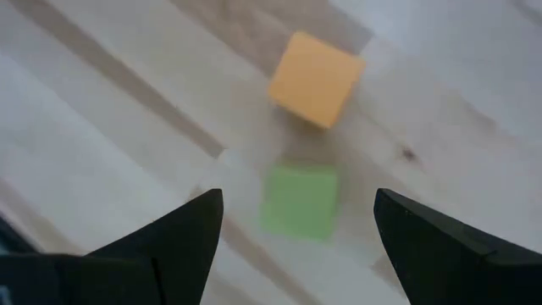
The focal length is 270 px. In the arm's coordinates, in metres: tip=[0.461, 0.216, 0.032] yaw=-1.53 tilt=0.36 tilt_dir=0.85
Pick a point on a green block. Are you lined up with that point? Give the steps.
Green block: pixel (298, 207)
Spot straight below the gripper: (301, 201)
Offset right in the picture ≈ -0.001 m
Offset up in the picture ≈ -0.003 m
Picture right, in the arm's axes = (cos(yaw), sin(yaw)) = (cos(-1.53), sin(-1.53)) = (0.041, -0.999)
Picture up, in the arm's axes = (-sin(yaw), cos(yaw)) = (0.999, 0.041)
Move = offset right · picture right + offset up · picture up = -0.001 · (0.041, -0.999) + (-0.003) · (0.999, 0.041) = (-0.003, 0.001) m
Target = tip + move = (0.461, 0.216) + (-0.003, 0.001) = (0.458, 0.217) m
Distance to move = √((-0.003)² + 0.001²) = 0.003 m
Lined up (within 0.02 m)? 0.003 < 0.02, so yes
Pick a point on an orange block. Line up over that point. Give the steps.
Orange block: pixel (318, 71)
Spot straight below the gripper: (301, 201)
Offset right in the picture ≈ 0.006 m
Offset up in the picture ≈ 0.050 m
Picture right, in the arm's axes = (cos(yaw), sin(yaw)) = (cos(-1.53), sin(-1.53)) = (0.041, -0.999)
Picture up, in the arm's axes = (-sin(yaw), cos(yaw)) = (0.999, 0.041)
Move = offset right · picture right + offset up · picture up = 0.006 · (0.041, -0.999) + 0.050 · (0.999, 0.041) = (0.050, -0.004) m
Target = tip + move = (0.461, 0.216) + (0.050, -0.004) = (0.511, 0.212) m
Distance to move = √(0.050² + (-0.004)²) = 0.050 m
Lined up before the move (within 0.02 m)? 0.050 ≥ 0.02, so no
